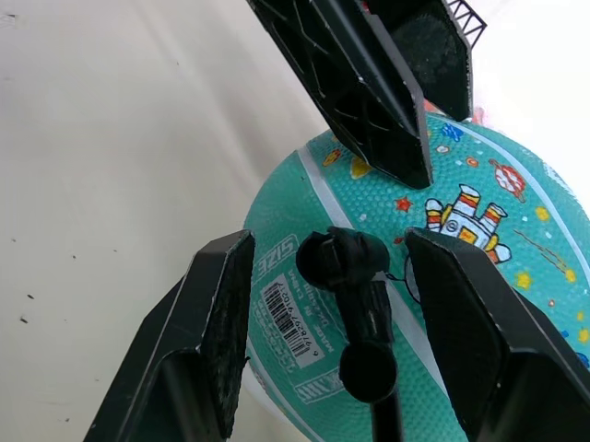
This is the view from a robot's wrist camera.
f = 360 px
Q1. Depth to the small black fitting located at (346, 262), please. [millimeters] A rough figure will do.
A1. 89

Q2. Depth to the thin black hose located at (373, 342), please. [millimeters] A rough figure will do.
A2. 87

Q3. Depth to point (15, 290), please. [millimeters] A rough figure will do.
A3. 163

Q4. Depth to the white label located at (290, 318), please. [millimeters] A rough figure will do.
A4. 113

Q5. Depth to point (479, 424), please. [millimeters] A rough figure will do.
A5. 65

